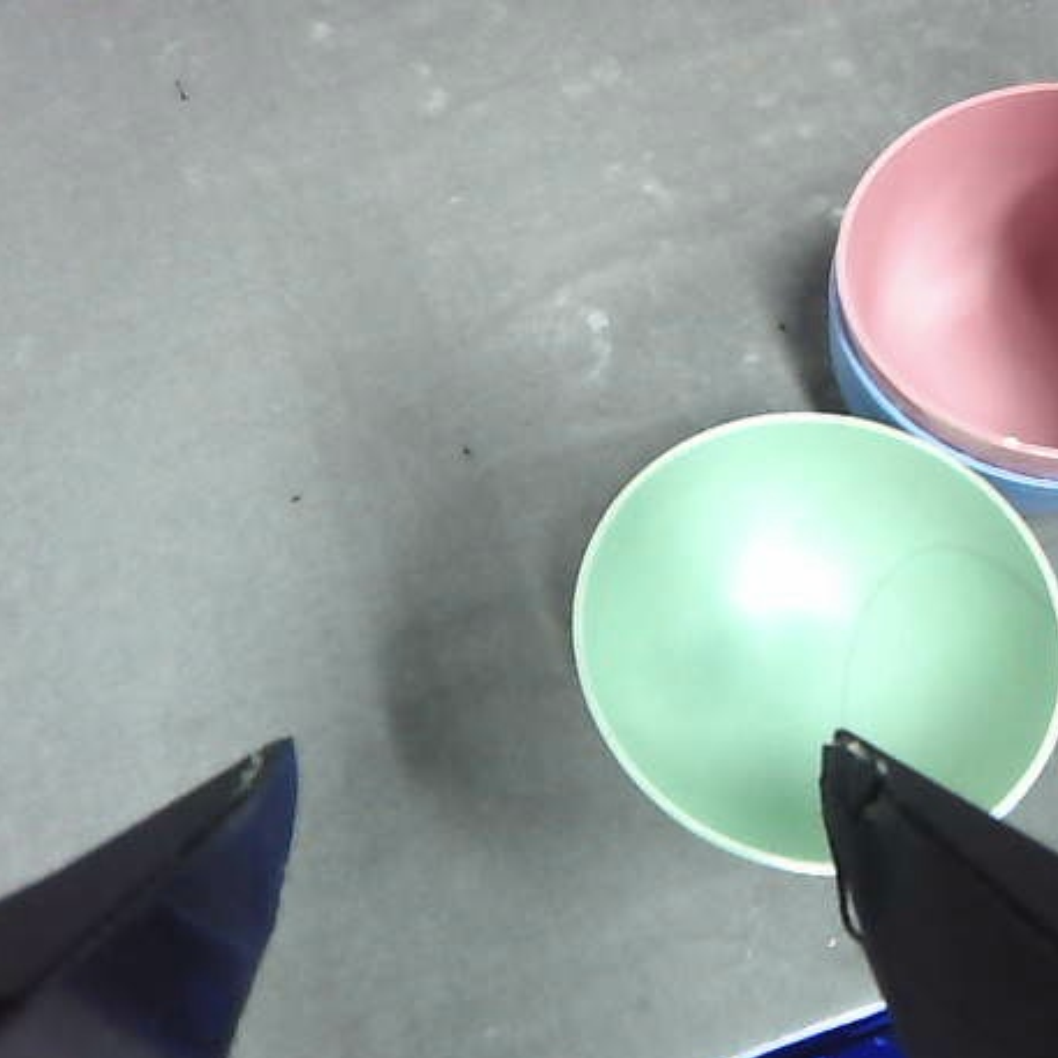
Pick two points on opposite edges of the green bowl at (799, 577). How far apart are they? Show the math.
Real size ~ 14.6 cm
Opposite edges: (592, 710), (1046, 557)
Size in pixels = sqrt((1046 - 592)**2 + (710 - 557)**2) = 479 px
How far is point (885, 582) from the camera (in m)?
0.368
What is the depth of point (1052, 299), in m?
0.419
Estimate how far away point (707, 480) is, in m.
0.365
